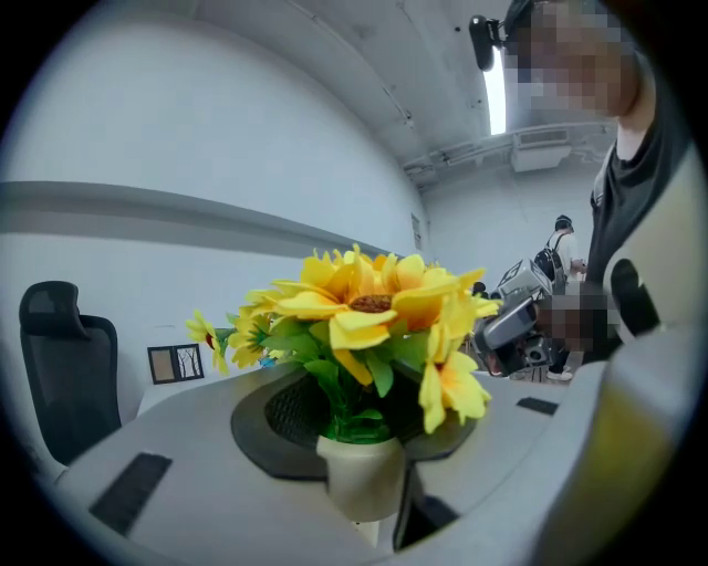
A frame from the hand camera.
How much farther than point <398, 212> is point <405, 188> from the camera, in millimeters? Answer in a sentence.
=> Point <405, 188> sits 322 mm further back.
What's the depth of point <207, 238> in this frame, in millimeters? Tell me briefly.
=> Depth: 580 mm.
is point <465, 264> nearer to camera compared to point <291, 227>
Write 1 for yes and 0 for no.
=> 0
Point <207, 238> from point <291, 227>, distance, in millimeters? Tell me briefly.
=> About 415 mm.
Estimate the camera's range to point <276, 144>. Report lengths in millimeters. Answer in a sentence.
=> The camera is 688 mm from point <276, 144>.
Determine whether point <277, 175> is positioned at a distance of less than 1000 mm from the camera. Write 1 for yes and 0 for no.
=> 1
Taking depth into account, what's the distance between point <465, 264> and point <276, 144>, in millimeters? Tell me briefly.
=> Around 2898 mm.
